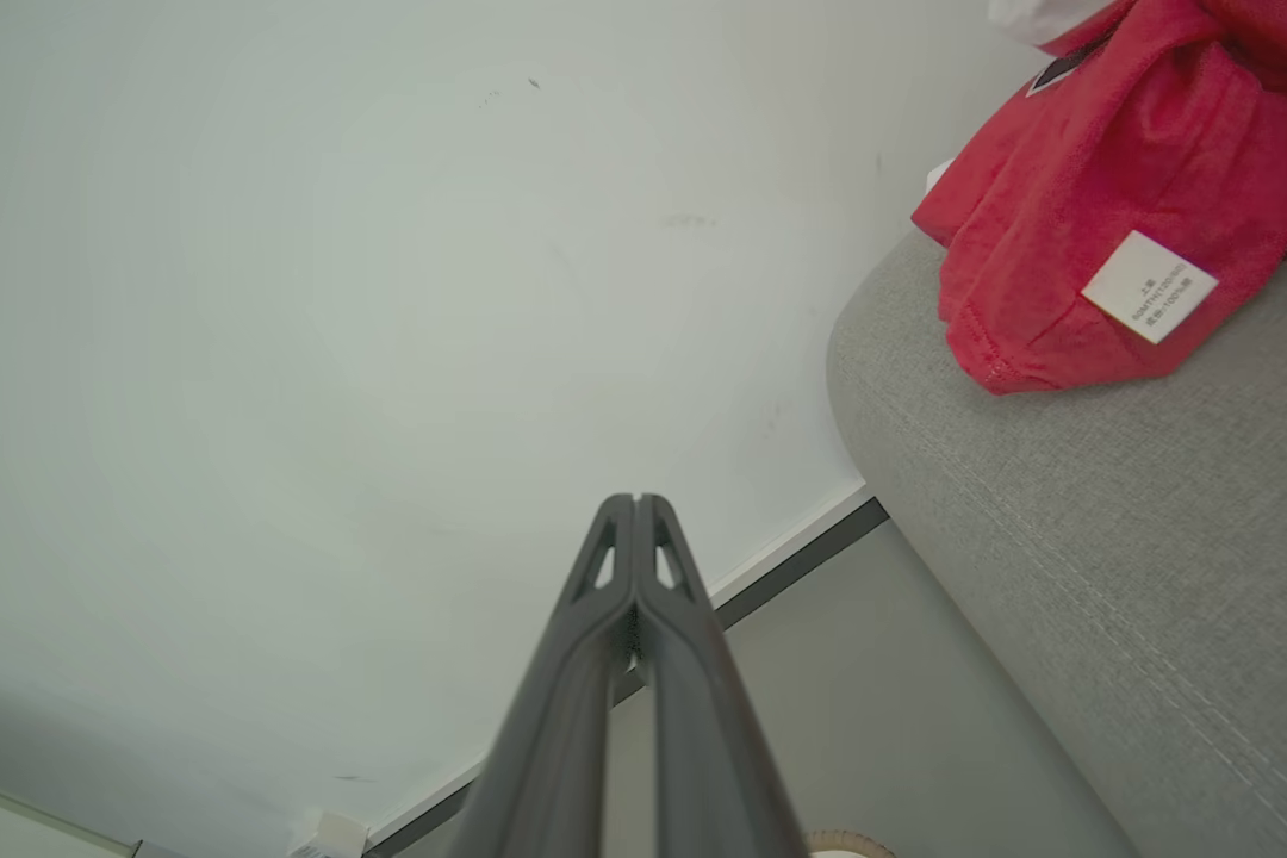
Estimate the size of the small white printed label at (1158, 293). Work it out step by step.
True size ≈ 3.1 cm
Edge pixels: (1109, 257), (1187, 315)
Size in the image = √((1187 − 1109)² + (315 − 257)²) = 97 px
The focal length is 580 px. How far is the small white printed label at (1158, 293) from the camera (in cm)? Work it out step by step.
Depth = focal length × true size / size in the image = 580 × 3.1 / 97 = 18.5 cm
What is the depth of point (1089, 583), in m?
0.204
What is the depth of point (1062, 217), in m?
0.197
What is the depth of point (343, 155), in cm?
48.9
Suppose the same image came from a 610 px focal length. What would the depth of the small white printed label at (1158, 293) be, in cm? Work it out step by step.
Depth = focal length × true size / size in the image = 610 × 3.1 / 97 = 19.5 cm
